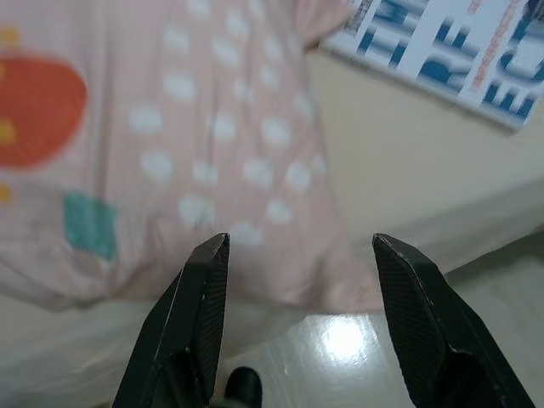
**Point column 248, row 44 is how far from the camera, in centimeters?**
18.2 centimeters

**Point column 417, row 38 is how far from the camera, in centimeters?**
30.6 centimeters

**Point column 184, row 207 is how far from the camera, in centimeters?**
15.6 centimeters

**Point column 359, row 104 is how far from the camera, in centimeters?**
31.0 centimeters

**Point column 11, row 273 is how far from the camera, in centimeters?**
16.3 centimeters

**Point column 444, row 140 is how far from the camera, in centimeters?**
29.6 centimeters

